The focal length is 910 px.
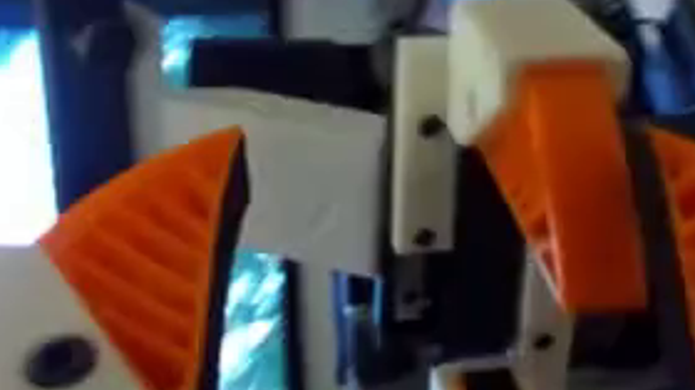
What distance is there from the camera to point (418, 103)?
10.68 inches

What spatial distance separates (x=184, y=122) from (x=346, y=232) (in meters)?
0.071

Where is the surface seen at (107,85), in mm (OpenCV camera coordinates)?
(-84, -39, 328)

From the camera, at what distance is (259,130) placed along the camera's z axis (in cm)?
31.8

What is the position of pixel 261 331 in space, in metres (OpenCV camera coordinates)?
(-0.232, 0.376, 2.605)

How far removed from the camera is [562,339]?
320mm

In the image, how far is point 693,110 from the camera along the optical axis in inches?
17.81

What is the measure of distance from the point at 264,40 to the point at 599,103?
18.7 cm

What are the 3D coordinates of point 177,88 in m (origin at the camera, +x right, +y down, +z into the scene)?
(-0.063, -0.040, 0.344)

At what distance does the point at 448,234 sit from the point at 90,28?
140 millimetres

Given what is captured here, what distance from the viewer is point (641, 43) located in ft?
1.789

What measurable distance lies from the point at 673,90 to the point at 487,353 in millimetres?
247

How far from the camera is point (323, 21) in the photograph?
305.4 centimetres

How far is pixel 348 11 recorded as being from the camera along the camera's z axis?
3.076m

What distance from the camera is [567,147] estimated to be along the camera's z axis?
0.648ft

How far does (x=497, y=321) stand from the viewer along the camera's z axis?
31.6 cm

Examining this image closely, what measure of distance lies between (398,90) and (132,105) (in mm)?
110
